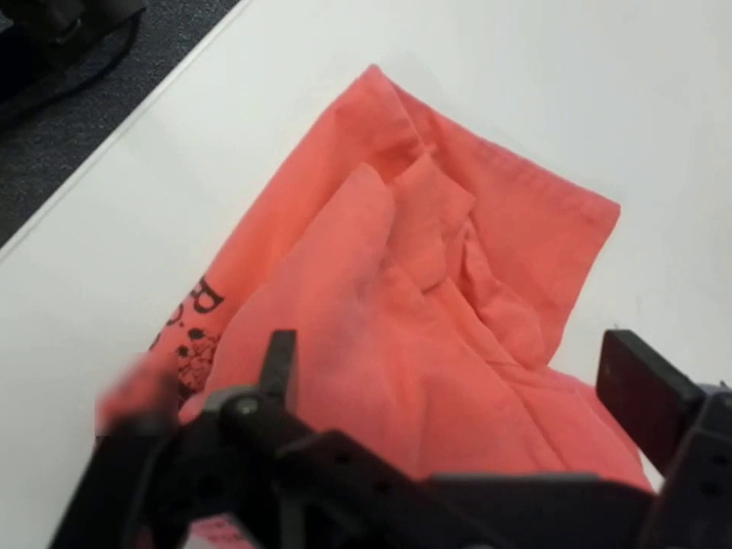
Measure how much further back the table at x=687, y=191 is relative to the point at x=407, y=377. In metres, please.
0.11 metres

Find which of the point at x=636, y=391 and the sweatshirt at x=396, y=306 lies farther from the camera.
The sweatshirt at x=396, y=306

Let me know the depth of the point at x=51, y=505. In metres, please.
0.23 metres

The point at x=324, y=184 vs the point at x=368, y=482: is the first one farther from the camera? Answer yes or no.
Yes

